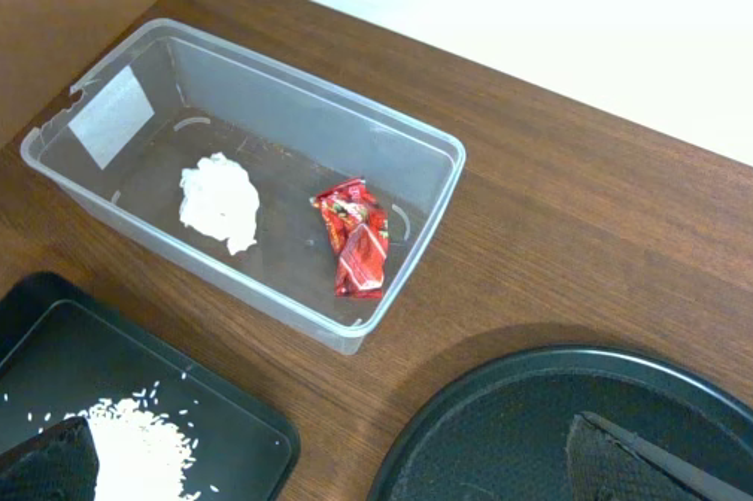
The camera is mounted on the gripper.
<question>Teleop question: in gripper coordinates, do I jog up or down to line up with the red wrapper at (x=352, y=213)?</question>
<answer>Down.</answer>
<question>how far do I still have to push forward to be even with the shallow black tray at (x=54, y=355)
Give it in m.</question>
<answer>0.256 m.</answer>
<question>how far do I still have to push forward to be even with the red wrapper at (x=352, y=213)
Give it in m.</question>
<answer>0.335 m.</answer>
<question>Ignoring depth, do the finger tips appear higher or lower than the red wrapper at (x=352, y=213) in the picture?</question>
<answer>Lower.</answer>
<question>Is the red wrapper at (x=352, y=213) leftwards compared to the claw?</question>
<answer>No.</answer>
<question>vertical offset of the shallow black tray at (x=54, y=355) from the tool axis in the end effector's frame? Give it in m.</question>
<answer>Down: 0.168 m.</answer>
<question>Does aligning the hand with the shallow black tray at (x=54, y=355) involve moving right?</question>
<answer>No.</answer>
